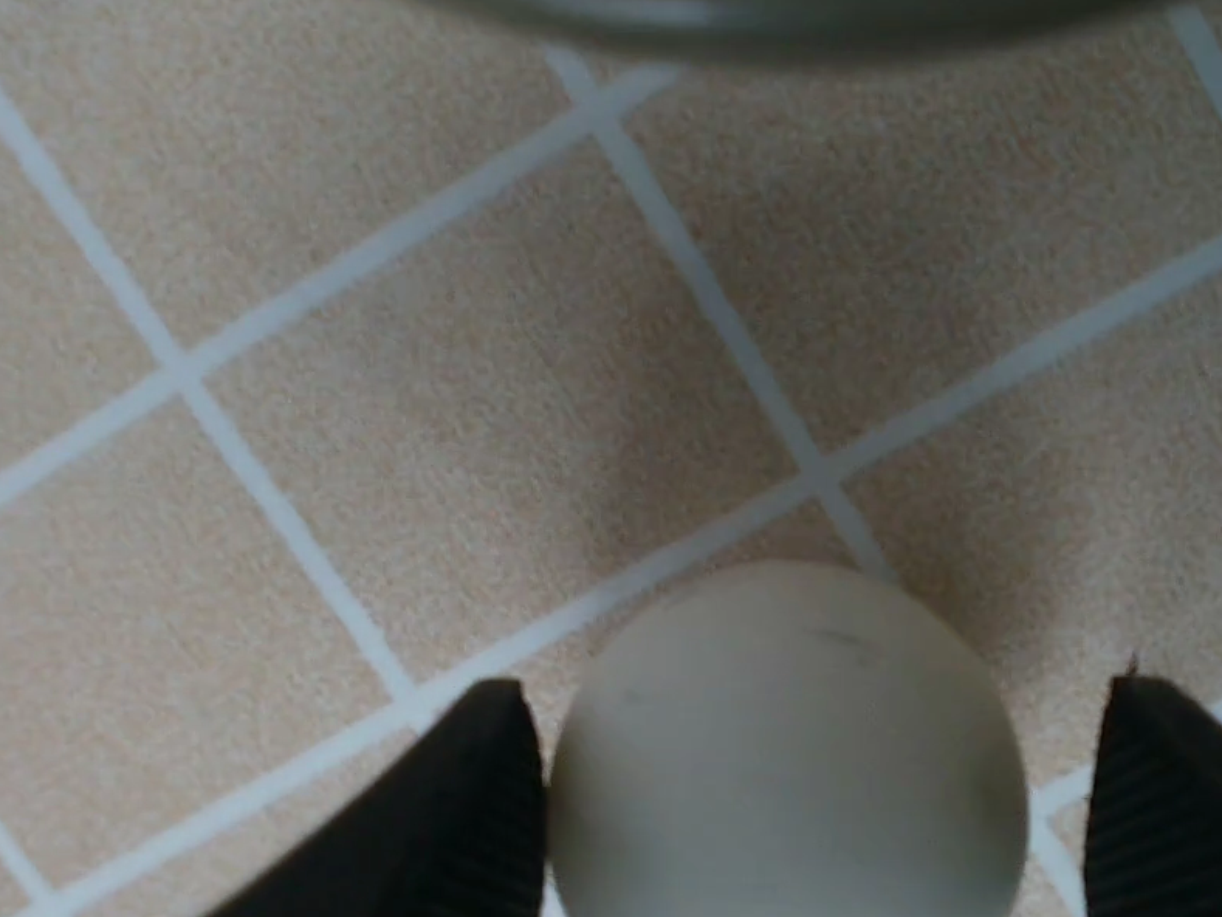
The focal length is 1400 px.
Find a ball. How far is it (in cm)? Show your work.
Pixel: (787, 769)
Edges: (553, 767), (1022, 767)
Span in pixels = 1022 − 553 = 469 px
True span ≈ 3.7 cm
Depth = focal length × true span / span in pixels = 1400 × 3.7 / 469 = 11.0 cm
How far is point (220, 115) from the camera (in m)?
0.128
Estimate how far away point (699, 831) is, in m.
0.102
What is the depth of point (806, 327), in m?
0.128
